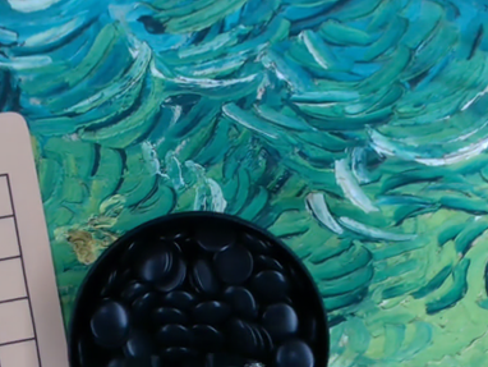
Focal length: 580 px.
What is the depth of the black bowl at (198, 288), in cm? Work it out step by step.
Physical size ≈ 12.2 cm
Opposite edges: (78, 295), (320, 300)
Size in pixels = sqrt((320 - 78)^2 + (300 - 295)^2) = 242 px
Depth = focal length * physical size / size in pixels = 580 * 12.2 / 242 = 29.2 cm
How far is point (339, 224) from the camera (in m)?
0.332
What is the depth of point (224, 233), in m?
0.292
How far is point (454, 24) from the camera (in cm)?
33.1
